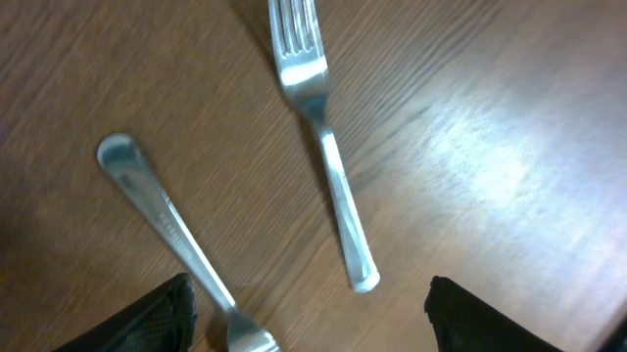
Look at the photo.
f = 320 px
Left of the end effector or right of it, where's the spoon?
left
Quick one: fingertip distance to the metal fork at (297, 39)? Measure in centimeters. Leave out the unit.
13.0
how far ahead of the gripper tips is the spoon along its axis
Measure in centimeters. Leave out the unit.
7.9
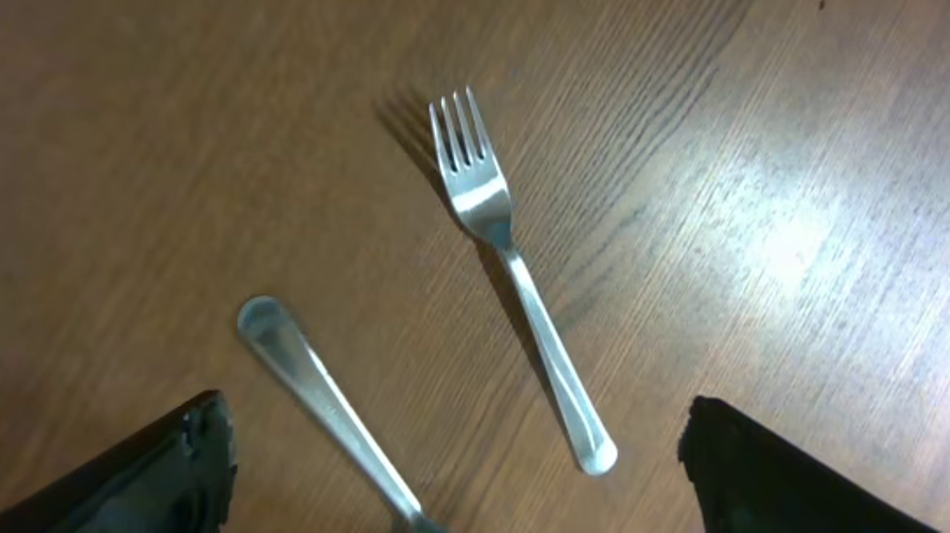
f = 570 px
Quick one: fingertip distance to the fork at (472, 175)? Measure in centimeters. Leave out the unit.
16.2
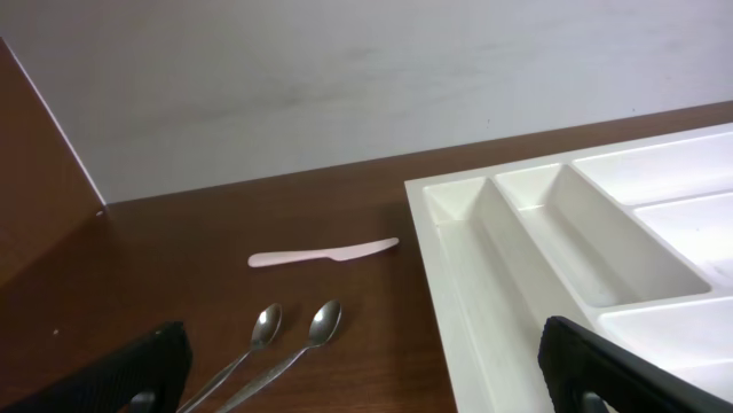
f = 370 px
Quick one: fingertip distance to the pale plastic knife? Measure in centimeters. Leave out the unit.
31.8
